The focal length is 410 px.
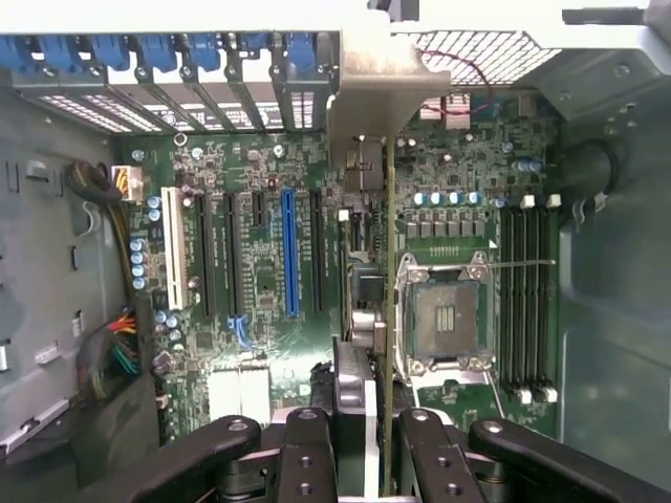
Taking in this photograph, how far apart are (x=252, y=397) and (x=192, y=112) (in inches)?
8.00

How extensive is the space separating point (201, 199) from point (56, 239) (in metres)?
0.094

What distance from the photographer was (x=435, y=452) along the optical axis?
0.089 metres

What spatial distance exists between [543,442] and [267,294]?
234 millimetres

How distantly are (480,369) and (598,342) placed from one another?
82 mm

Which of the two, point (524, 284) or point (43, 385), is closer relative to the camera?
point (43, 385)

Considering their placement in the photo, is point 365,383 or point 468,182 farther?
point 468,182

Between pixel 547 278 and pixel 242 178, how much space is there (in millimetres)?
243

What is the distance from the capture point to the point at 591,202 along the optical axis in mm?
280

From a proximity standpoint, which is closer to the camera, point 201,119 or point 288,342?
point 201,119

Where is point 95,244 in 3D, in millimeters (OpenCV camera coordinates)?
(-154, -8, 264)

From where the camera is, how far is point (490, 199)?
1.019 ft

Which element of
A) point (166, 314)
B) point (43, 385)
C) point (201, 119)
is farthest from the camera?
point (166, 314)

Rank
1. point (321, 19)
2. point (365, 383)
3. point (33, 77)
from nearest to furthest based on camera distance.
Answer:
point (365, 383) < point (321, 19) < point (33, 77)

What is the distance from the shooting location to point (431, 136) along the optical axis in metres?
0.305

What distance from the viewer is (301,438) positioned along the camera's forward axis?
0.312 ft

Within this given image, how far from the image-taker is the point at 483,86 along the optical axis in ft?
0.884

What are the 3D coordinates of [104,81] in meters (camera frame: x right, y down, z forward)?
(-0.105, -0.080, 0.187)

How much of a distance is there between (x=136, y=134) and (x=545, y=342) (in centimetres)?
34.1

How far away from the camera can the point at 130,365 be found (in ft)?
0.903

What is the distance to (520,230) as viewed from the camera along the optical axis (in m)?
0.311

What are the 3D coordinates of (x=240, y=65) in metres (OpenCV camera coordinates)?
(-0.043, -0.088, 0.190)

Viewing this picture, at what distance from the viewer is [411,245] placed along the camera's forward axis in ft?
1.017
